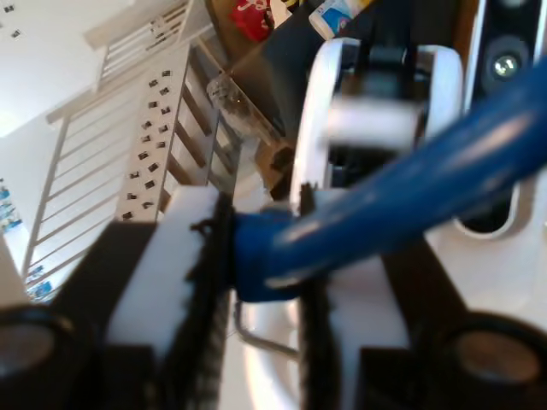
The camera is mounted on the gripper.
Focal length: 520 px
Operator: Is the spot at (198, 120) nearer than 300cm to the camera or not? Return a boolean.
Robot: false
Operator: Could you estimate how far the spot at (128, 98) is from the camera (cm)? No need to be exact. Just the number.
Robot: 457
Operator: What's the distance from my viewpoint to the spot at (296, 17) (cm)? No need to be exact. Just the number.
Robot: 206
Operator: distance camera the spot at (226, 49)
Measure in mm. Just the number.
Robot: 4099
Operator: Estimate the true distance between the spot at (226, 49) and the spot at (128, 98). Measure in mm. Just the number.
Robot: 1058
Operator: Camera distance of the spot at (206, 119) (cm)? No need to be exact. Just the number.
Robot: 486
